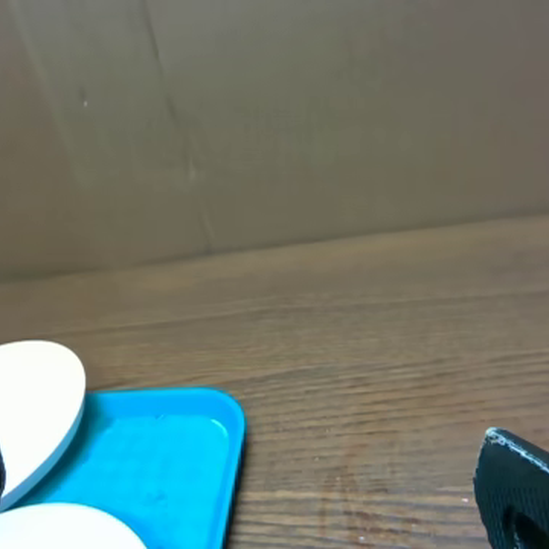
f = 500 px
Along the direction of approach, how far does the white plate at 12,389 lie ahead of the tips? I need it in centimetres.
Close to 27.7 cm.
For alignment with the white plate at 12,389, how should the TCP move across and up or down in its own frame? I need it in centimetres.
It's 19.8 cm to the left and 20.2 cm down.
